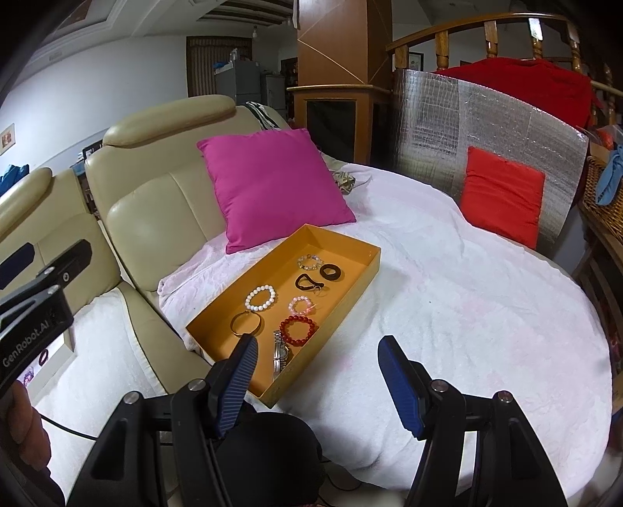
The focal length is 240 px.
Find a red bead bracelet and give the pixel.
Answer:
(299, 330)

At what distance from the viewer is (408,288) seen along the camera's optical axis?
1.589 feet

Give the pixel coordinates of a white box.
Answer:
(51, 363)

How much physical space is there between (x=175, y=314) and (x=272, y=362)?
287mm

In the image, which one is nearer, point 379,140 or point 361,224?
point 361,224

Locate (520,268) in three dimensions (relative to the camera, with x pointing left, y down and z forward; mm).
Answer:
(-627, -15, 533)

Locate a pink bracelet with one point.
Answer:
[301,305]

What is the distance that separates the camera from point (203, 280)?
0.532 metres

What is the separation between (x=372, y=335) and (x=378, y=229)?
1.259 feet

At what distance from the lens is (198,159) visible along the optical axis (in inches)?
24.64

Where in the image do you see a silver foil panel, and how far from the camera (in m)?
(467, 121), 0.770 m

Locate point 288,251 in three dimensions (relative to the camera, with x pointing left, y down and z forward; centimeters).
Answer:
(6.2, -5.0, 54.1)

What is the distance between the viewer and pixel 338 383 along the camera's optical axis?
34.1 cm

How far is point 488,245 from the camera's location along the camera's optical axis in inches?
24.52

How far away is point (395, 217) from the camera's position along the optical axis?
2.436ft

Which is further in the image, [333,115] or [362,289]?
[333,115]

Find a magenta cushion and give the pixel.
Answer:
(273, 183)

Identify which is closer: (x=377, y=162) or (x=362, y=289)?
(x=362, y=289)

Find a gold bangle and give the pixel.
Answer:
(246, 324)

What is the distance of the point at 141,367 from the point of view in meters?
0.331

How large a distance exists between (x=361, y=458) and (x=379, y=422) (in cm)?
6.7

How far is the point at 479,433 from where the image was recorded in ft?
0.193

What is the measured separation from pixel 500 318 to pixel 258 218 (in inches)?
24.48
